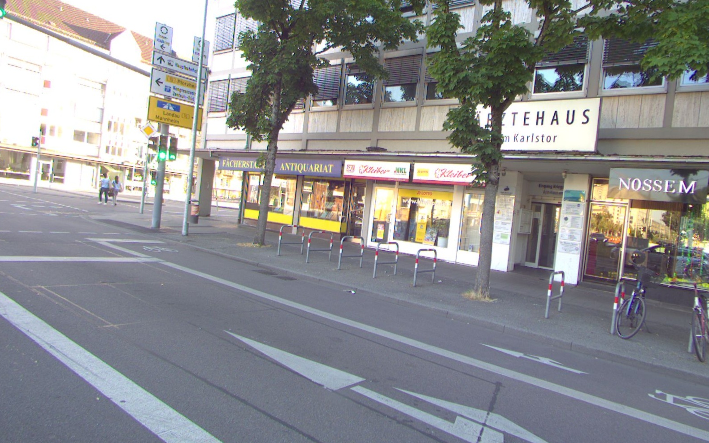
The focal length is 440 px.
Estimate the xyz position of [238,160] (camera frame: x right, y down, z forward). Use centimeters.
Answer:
(-479, -244, 1852)

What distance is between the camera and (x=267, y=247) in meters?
13.2

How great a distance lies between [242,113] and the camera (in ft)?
50.5

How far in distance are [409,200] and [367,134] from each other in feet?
10.8

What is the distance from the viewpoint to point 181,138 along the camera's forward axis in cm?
6622

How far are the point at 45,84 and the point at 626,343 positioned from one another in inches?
2386

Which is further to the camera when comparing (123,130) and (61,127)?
(123,130)

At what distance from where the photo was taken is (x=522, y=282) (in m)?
11.6

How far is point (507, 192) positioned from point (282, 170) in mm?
8249

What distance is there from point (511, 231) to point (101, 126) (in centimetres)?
5702

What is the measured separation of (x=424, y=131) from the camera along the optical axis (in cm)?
1487

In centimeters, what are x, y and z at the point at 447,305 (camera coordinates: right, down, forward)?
(172, 149, 810)

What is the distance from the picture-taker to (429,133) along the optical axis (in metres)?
14.7

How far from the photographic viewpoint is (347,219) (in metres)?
20.4

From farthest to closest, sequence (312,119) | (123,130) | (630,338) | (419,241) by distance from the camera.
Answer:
1. (123,130)
2. (312,119)
3. (419,241)
4. (630,338)

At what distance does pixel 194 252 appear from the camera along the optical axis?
11869 mm

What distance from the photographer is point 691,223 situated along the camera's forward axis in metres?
11.0

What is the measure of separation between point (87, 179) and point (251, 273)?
181 ft

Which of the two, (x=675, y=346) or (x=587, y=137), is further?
(x=587, y=137)

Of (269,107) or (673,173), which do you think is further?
(269,107)

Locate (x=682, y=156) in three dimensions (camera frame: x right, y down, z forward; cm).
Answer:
(802, -152, 1046)

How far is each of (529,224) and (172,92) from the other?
13.1m

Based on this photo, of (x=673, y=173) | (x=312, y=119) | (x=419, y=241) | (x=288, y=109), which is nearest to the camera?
(x=673, y=173)
